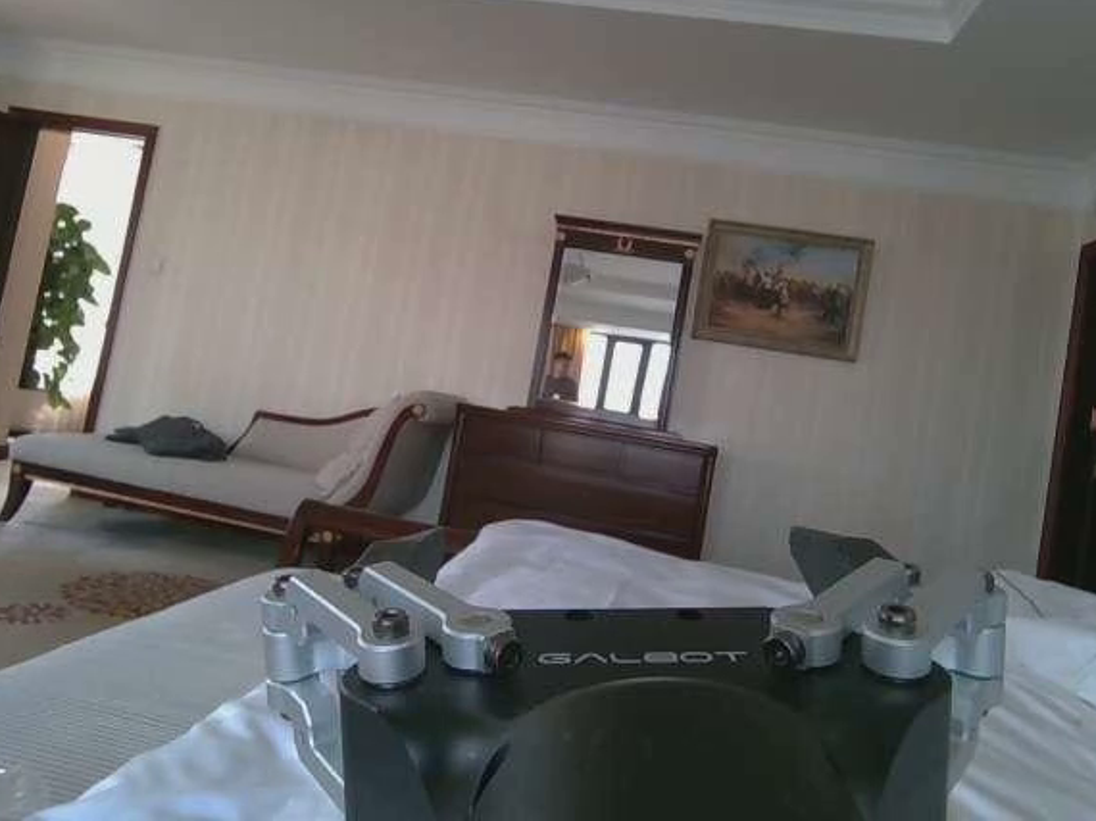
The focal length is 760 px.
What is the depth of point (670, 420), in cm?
367.4
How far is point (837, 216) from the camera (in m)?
3.662
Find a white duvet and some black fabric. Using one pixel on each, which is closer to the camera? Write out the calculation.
White duvet: at (1085, 739), depth ≈ 93.5 cm
Black fabric: at (179, 437), depth ≈ 346.9 cm
Comparison: 93.5 < 346.9
Answer: white duvet
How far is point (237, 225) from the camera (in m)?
4.022
